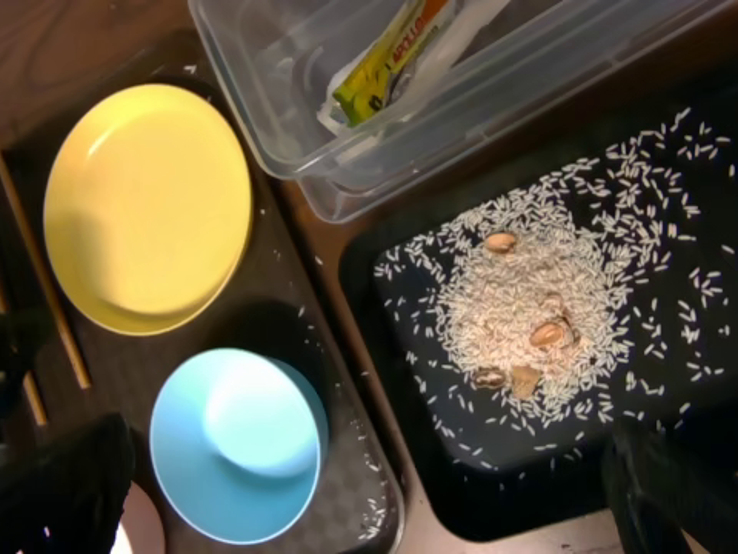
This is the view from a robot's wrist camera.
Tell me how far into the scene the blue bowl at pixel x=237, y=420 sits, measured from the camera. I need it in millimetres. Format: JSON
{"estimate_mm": 354}
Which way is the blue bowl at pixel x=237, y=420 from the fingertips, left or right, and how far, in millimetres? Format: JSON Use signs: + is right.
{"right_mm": -89}
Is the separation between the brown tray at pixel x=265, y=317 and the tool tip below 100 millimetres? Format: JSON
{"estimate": false}
